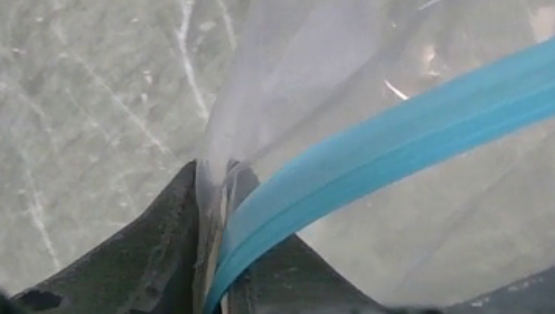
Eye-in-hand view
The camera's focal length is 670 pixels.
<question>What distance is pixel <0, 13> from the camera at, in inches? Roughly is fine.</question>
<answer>15 inches</answer>
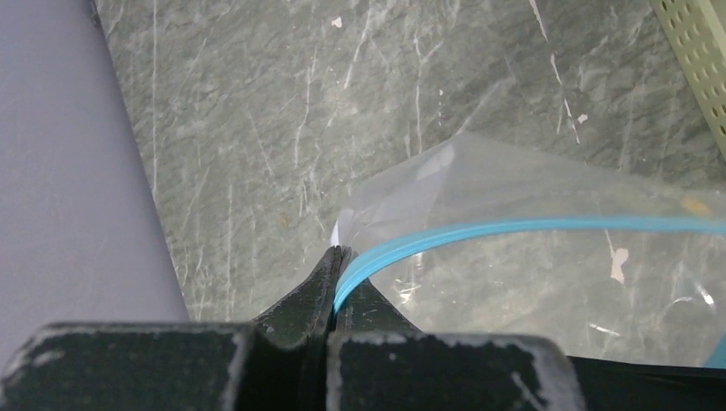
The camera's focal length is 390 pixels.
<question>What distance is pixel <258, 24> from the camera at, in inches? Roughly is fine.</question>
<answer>18 inches</answer>
